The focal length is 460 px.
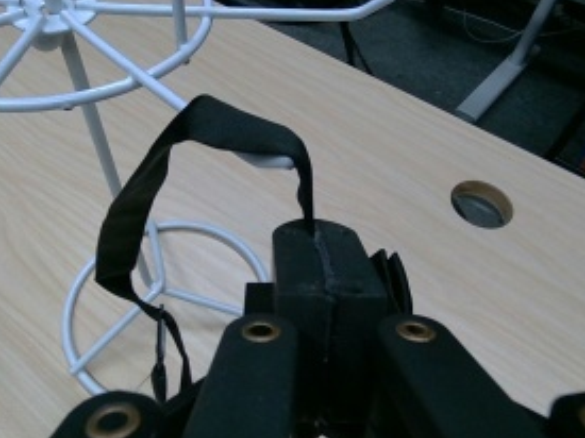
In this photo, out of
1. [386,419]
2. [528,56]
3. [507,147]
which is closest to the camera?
[386,419]

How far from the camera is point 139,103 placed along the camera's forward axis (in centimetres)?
42.6

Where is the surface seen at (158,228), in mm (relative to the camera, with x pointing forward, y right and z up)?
(337, -99, -7)

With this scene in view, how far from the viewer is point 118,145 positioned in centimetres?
39.1

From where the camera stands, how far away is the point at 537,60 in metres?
1.633

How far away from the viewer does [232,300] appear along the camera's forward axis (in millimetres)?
310

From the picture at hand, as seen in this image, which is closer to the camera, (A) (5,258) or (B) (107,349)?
(B) (107,349)

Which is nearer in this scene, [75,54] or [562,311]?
[75,54]

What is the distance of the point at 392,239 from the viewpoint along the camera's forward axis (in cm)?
35.1

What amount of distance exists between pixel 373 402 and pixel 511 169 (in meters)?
0.377

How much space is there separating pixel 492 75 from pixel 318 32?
61.8cm

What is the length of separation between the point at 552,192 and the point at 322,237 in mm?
349

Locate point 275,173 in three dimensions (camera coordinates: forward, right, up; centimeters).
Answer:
(38.3, -1.5, 3.8)

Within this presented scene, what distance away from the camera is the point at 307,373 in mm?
83

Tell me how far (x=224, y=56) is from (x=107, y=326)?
0.305m

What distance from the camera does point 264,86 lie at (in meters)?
0.453

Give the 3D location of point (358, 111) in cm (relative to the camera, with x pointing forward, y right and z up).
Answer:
(44.0, 6.1, 10.1)

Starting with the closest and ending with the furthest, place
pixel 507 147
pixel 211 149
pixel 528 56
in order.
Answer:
pixel 211 149 → pixel 507 147 → pixel 528 56

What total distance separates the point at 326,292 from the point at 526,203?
0.353m

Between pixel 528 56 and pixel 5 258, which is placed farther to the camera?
pixel 528 56

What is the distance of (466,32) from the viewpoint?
5.738 ft

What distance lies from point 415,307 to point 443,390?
0.882 feet

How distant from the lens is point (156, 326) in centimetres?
28.5
